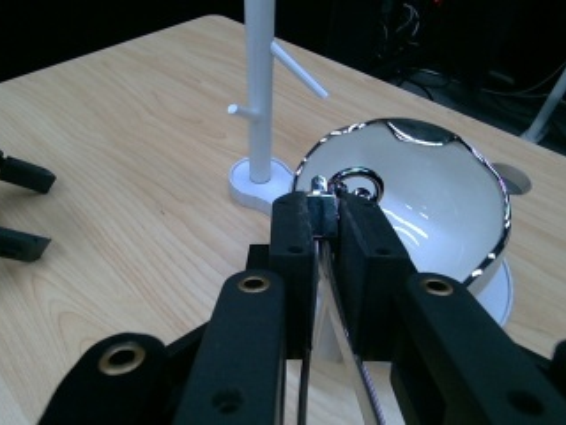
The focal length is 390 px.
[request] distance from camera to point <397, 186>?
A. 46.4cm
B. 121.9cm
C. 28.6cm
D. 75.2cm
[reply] C. 28.6cm
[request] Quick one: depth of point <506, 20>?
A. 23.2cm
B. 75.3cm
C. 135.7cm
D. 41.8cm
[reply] C. 135.7cm
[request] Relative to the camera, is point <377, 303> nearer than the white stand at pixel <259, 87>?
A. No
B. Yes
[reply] B. Yes
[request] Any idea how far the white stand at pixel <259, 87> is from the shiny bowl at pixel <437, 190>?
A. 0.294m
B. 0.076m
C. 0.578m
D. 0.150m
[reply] D. 0.150m
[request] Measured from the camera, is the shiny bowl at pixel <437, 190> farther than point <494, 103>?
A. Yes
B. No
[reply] B. No
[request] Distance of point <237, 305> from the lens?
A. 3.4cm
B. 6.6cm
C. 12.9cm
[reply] B. 6.6cm
